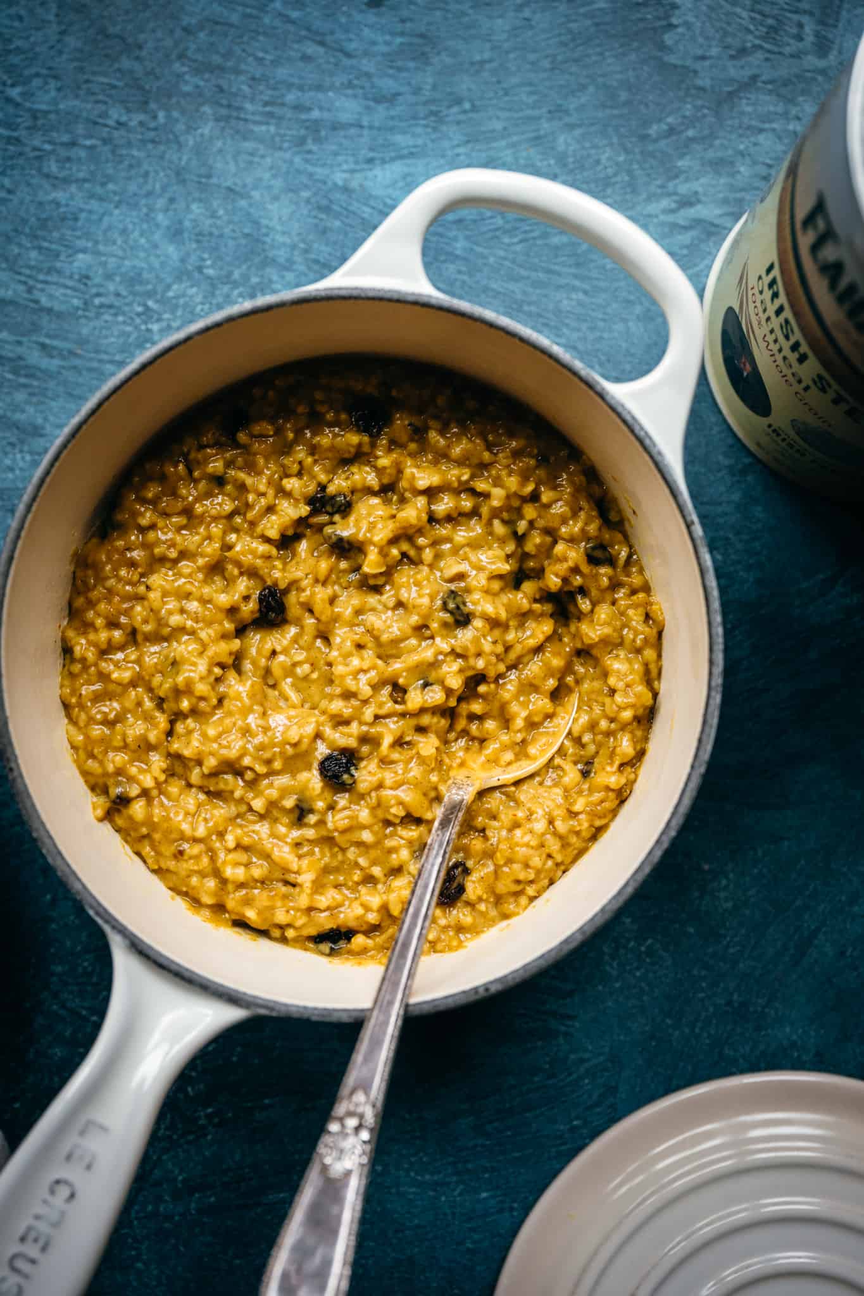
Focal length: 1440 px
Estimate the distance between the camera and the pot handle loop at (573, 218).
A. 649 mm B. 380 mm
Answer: B. 380 mm
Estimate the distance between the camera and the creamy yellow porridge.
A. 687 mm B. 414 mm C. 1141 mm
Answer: B. 414 mm
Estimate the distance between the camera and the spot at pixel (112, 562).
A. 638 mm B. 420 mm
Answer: B. 420 mm
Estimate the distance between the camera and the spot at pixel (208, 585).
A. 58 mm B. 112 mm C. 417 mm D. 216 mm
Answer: C. 417 mm
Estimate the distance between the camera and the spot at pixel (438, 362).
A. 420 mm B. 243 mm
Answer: A. 420 mm
